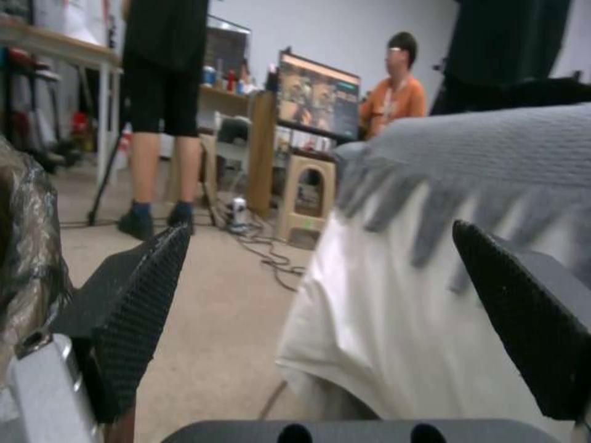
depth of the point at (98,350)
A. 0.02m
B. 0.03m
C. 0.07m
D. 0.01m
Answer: C.
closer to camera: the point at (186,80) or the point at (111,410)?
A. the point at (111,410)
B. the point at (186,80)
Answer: A.
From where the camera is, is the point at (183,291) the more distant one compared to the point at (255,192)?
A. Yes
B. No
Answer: B.
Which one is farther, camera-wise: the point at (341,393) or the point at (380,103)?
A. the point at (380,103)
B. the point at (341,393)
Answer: A.
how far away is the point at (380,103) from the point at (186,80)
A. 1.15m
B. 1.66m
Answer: A.
